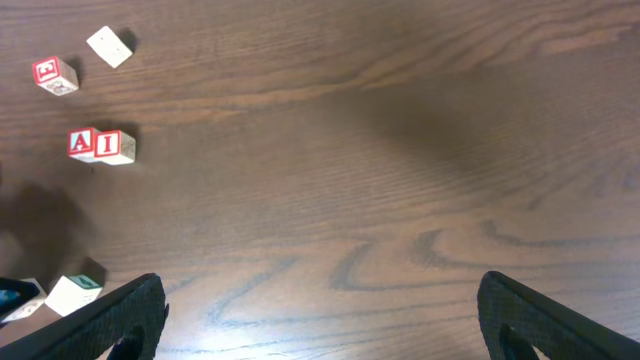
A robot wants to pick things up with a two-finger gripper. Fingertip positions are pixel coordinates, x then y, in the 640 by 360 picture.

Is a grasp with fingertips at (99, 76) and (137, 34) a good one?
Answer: Yes

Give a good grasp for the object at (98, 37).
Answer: [[99, 65], [131, 39]]

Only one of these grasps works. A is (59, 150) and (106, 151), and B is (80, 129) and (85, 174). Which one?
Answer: B

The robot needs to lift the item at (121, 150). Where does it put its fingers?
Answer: [[101, 172], [112, 128]]

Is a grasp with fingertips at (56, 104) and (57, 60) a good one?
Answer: Yes

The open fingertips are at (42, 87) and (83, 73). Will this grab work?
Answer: Yes

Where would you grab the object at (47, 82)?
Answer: [[66, 57], [83, 94]]

